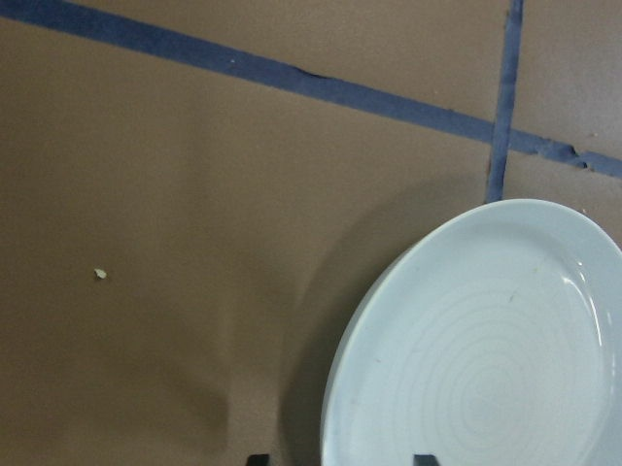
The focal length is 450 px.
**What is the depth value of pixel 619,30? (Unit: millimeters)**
238 mm or so.

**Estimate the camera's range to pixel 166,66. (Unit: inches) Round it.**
Roughly 6 in from the viewpoint.

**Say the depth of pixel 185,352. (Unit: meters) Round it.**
It's roughly 0.16 m from the lens.

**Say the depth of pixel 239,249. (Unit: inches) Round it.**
Somewhere near 6 in.

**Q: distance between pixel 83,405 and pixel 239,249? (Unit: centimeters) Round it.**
My estimate is 7 cm.

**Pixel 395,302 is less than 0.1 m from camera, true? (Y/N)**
N

